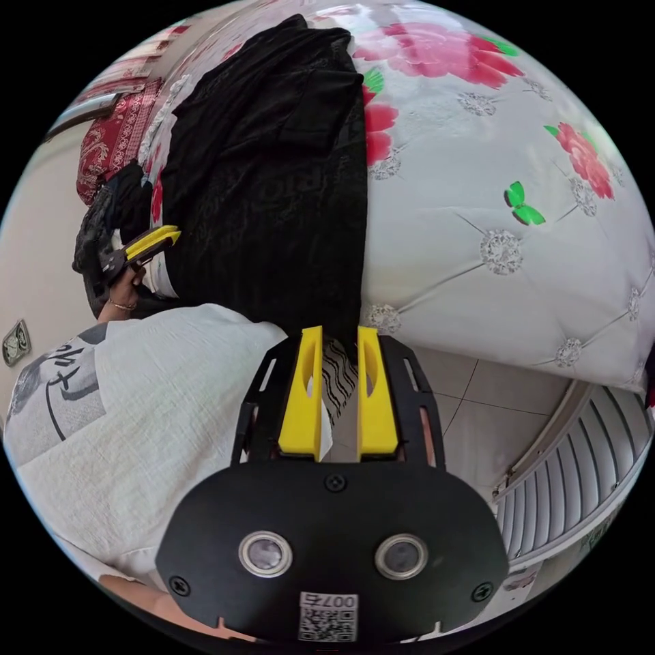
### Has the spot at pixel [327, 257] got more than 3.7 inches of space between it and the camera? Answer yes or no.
Yes.

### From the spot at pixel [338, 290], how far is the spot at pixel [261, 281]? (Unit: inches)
approx 3.8 inches

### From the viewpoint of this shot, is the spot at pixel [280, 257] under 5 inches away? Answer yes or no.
No.

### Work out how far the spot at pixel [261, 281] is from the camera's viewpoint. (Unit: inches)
The camera is 8.1 inches from the spot at pixel [261, 281].

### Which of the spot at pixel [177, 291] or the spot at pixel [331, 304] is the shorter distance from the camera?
the spot at pixel [331, 304]

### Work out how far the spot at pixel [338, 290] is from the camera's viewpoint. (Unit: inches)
6.7 inches.

